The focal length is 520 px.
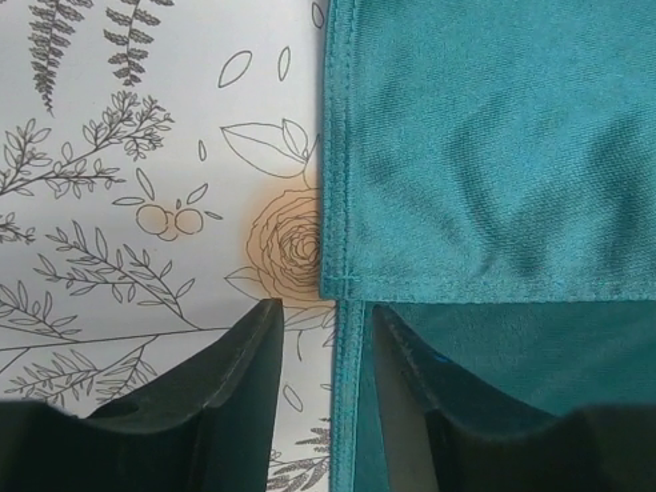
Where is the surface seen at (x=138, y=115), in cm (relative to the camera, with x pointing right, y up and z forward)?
(-5.2, 3.6, 14.3)

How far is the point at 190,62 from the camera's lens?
140mm

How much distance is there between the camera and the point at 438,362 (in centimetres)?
9.8

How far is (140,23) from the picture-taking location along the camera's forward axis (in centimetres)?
13.5

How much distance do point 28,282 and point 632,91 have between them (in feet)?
0.628

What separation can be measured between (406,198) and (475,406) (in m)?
0.093

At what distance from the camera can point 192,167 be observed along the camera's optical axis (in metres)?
0.150

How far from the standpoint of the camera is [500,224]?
0.168 meters

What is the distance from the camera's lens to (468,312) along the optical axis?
180 mm

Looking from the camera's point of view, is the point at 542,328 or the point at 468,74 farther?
the point at 542,328

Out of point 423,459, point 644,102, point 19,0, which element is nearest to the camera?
point 423,459

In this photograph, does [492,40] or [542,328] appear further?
[542,328]

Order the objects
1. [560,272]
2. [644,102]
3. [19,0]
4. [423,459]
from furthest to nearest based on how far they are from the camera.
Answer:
[560,272] > [644,102] > [19,0] > [423,459]

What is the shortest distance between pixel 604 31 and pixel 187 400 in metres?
0.150

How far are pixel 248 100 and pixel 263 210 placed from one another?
3.2 cm

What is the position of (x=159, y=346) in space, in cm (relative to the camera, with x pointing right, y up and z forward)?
(-5.5, -3.3, 17.0)

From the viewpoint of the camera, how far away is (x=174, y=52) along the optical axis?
13.9 cm

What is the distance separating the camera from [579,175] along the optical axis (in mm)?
165

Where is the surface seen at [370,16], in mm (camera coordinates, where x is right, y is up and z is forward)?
(11, 62, 140)

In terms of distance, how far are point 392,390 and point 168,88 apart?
0.100 meters

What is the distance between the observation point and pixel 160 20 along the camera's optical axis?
135 mm

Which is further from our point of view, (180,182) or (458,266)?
(458,266)
